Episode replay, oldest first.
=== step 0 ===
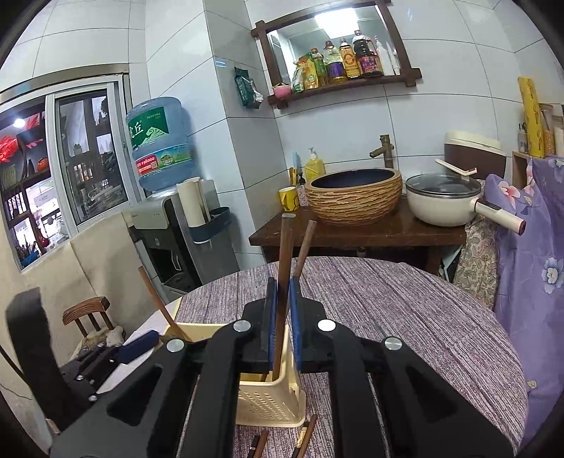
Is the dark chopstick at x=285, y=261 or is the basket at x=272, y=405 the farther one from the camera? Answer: the basket
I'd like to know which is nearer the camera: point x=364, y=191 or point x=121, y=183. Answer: point x=364, y=191
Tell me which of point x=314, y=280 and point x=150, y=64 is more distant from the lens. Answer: point x=150, y=64
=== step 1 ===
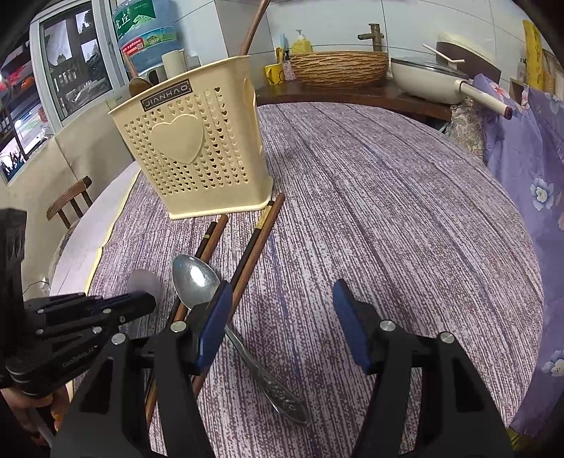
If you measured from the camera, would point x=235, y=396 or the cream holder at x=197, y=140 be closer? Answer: point x=235, y=396
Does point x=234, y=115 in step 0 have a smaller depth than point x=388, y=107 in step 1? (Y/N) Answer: N
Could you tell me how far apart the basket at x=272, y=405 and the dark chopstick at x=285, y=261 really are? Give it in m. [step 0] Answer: about 0.155 m
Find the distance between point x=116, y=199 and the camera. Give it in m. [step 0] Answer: about 0.819 m
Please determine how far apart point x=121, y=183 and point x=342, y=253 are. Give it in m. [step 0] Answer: about 1.056 m
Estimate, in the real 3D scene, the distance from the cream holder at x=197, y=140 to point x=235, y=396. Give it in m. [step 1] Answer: about 0.202 m
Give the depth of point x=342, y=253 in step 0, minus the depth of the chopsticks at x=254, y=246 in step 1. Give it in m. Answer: 0.558 m
